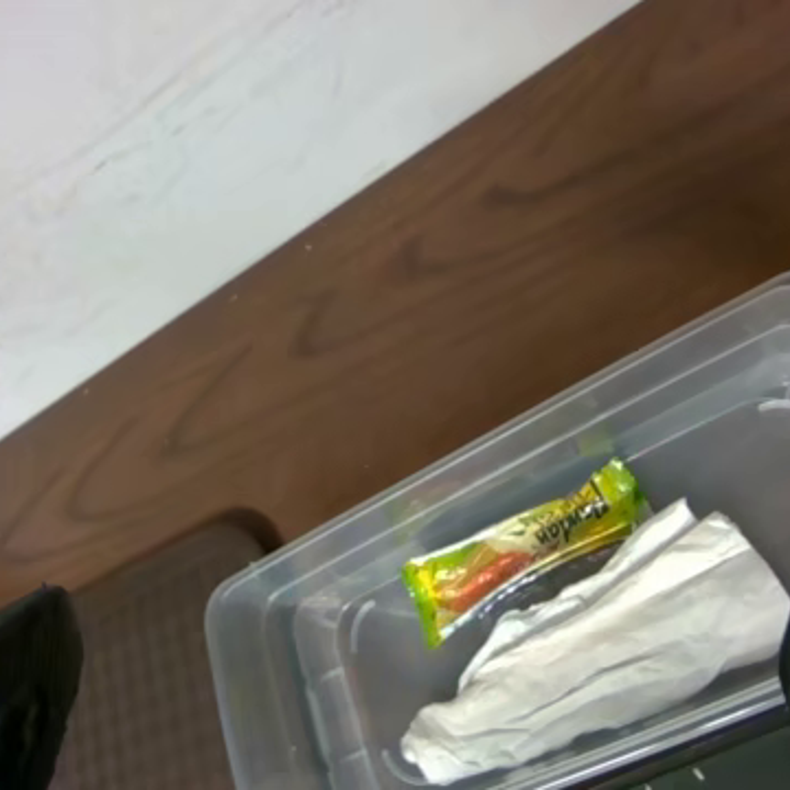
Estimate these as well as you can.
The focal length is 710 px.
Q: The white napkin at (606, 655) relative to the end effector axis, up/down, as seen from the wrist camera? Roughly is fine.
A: 18 cm down
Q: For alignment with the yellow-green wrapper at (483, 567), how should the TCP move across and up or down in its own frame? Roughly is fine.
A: 3 cm to the right, then 16 cm down
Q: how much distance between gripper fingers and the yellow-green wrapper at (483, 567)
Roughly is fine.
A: roughly 28 cm
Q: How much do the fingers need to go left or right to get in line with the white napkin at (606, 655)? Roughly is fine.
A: 8 cm to the right
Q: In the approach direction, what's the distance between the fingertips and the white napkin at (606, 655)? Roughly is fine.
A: roughly 18 cm
